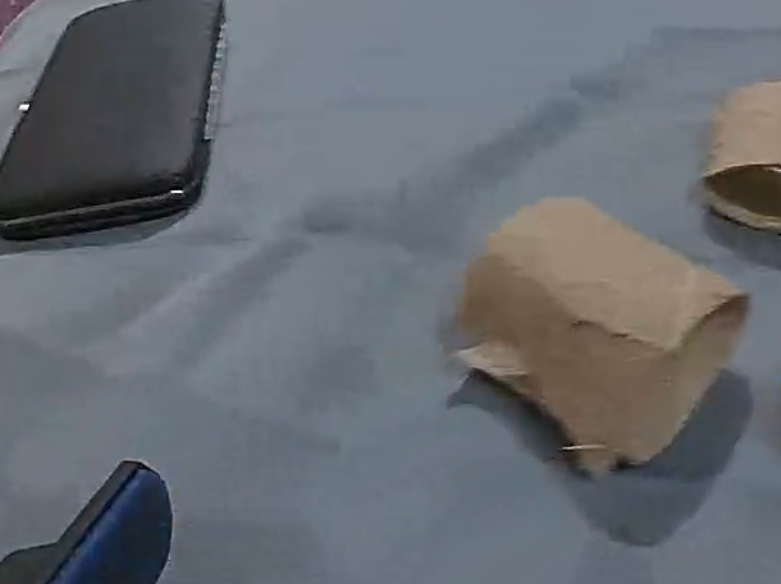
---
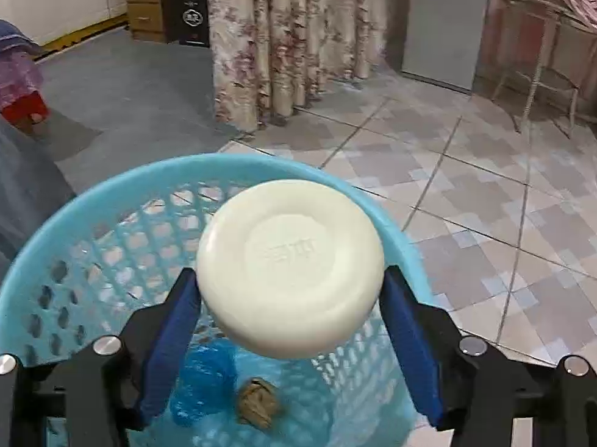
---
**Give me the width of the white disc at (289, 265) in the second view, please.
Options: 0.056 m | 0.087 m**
0.056 m

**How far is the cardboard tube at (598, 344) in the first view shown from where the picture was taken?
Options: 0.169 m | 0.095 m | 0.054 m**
0.169 m

